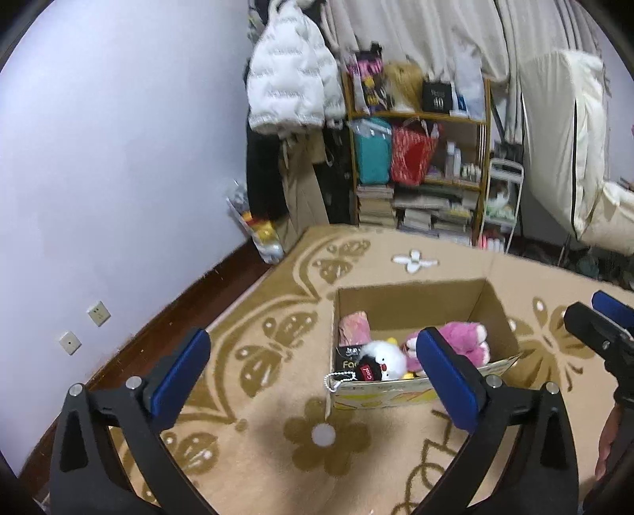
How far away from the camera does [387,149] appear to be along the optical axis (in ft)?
3.347

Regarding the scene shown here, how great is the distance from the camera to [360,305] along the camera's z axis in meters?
0.359

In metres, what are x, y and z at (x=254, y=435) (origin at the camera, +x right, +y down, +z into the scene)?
(-0.081, 0.244, 0.265)

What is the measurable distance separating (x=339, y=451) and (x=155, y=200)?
1101 millimetres

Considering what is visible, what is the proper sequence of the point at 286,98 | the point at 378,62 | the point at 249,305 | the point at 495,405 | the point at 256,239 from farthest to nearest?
1. the point at 256,239
2. the point at 378,62
3. the point at 286,98
4. the point at 249,305
5. the point at 495,405

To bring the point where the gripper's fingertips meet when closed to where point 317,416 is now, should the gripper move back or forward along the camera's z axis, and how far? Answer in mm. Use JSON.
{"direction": "forward", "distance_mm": 161}

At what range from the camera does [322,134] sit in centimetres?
116.2

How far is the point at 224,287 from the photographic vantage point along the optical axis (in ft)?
4.395

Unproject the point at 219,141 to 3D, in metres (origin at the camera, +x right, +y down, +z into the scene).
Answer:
(-0.488, -0.607, 1.096)

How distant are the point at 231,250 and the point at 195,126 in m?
0.726

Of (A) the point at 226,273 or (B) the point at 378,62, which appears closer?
(B) the point at 378,62

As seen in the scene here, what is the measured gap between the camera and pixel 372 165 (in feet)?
3.602

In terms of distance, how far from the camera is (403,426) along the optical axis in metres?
0.261

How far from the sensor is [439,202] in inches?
44.82

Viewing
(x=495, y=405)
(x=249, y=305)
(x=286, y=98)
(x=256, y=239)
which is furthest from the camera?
(x=256, y=239)

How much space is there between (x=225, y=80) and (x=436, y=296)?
137.5cm

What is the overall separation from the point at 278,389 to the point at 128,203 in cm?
94.8

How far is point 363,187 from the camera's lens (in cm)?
120.2

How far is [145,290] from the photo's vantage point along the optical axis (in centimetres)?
92.9

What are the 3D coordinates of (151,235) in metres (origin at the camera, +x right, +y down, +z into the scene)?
(-0.723, -0.102, 0.912)

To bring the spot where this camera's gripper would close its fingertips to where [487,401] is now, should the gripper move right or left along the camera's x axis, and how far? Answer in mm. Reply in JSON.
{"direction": "right", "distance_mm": 57}

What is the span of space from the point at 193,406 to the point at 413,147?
1.165m

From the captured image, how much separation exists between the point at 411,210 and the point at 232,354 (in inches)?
44.27

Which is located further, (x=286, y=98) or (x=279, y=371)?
(x=286, y=98)

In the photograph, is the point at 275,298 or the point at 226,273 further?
the point at 226,273

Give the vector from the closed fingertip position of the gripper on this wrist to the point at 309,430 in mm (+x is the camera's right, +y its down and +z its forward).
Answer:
(-6, 201, 144)

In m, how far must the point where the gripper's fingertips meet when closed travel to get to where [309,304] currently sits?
0.367
